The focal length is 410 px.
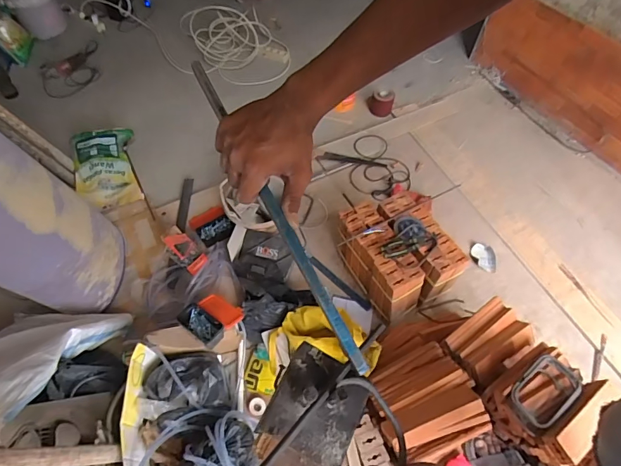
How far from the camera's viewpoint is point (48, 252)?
1.131m

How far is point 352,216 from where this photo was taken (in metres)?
1.398

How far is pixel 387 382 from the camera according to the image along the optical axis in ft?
3.584

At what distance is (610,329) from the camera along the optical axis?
57.64 inches

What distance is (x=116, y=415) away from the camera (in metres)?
1.164

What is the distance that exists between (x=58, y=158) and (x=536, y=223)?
194.7 centimetres

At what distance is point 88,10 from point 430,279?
2418 mm

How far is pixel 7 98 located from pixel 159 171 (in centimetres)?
90.9

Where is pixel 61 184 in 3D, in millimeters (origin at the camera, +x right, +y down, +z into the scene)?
(-807, -156, 1263)

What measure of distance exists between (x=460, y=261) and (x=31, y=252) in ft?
4.199

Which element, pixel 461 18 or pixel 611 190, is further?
pixel 611 190

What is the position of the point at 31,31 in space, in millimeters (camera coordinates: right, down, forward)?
(-1529, -1100, 2130)

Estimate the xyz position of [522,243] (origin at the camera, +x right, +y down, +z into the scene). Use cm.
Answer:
(83.4, 4.2, 165.5)

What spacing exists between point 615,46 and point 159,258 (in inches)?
78.67

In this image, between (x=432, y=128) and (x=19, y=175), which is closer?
(x=19, y=175)

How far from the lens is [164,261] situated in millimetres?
1519

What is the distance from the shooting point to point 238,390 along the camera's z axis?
1238 millimetres

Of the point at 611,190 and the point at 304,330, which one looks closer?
the point at 304,330

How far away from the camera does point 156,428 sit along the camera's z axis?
3.468ft

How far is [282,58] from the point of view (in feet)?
7.652

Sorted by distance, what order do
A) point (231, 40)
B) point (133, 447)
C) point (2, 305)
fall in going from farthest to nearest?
point (231, 40)
point (2, 305)
point (133, 447)

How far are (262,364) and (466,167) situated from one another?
1252 mm

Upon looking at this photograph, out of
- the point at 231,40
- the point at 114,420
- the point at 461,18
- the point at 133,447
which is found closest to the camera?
the point at 461,18
